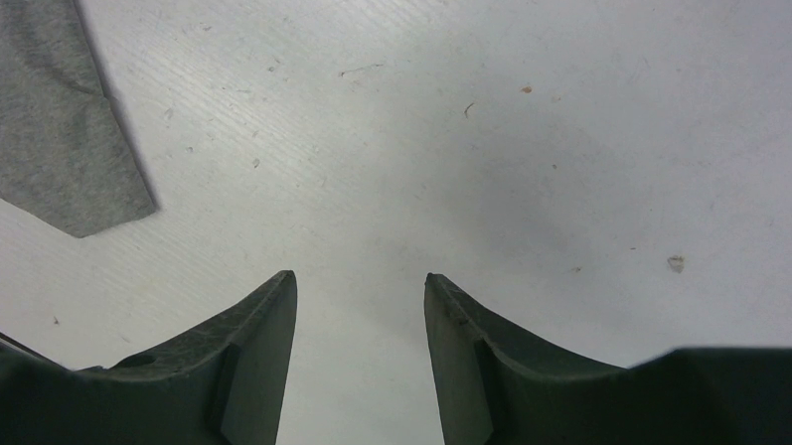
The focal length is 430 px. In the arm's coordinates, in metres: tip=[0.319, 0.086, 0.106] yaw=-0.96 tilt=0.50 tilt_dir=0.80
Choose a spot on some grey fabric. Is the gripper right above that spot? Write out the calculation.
Grey fabric: pixel (38, 145)
Going straight down, the gripper lands at: (379, 196)
Offset right in the picture: about -0.198 m
Offset up in the picture: about 0.025 m
Picture right, in the arm's axes = (cos(yaw), sin(yaw)) = (cos(-0.96), sin(-0.96)) = (0.574, -0.819)
Picture up, in the arm's axes = (-sin(yaw), cos(yaw)) = (0.819, 0.574)
Move = offset right * picture right + offset up * picture up = -0.198 * (0.574, -0.819) + 0.025 * (0.819, 0.574) = (-0.093, 0.177) m
New position = tip + move = (0.319, 0.086) + (-0.093, 0.177) = (0.226, 0.263) m
Length of the move = sqrt((-0.093)^2 + 0.177^2) = 0.200 m
Lined up (within 0.02 m)? 0.200 >= 0.02, so no
